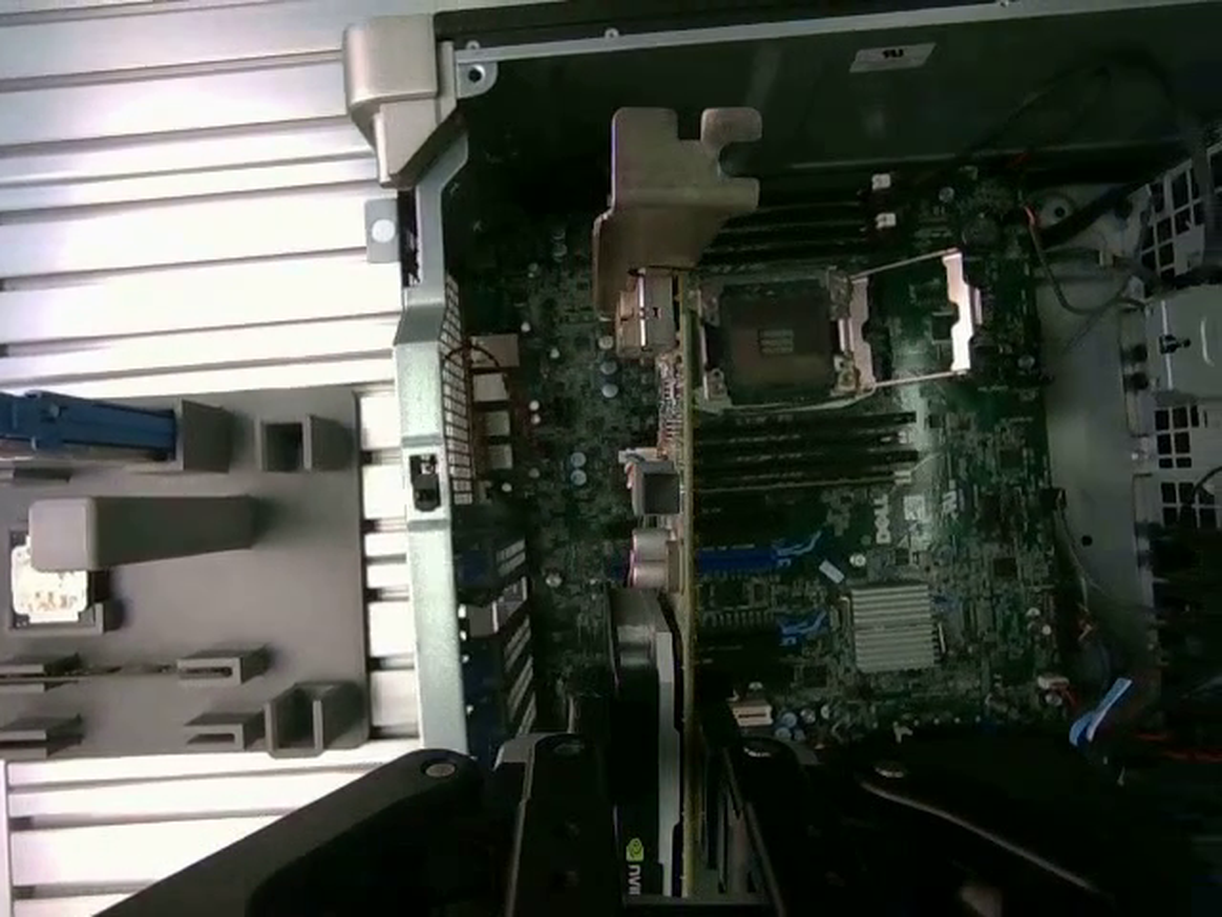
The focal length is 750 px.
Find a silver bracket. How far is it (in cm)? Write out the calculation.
Location: (401, 90)
Edges: (348, 105), (455, 97)
Size in pixels = √((455 - 348)² + (105 - 97)²) = 107 px
Physical size ≈ 3.9 cm
Distance = focal length × physical size / size in pixels = 750 × 3.9 / 107 = 27.3 cm
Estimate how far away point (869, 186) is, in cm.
40.1
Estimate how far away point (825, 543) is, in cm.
40.7
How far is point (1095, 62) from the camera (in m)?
0.312
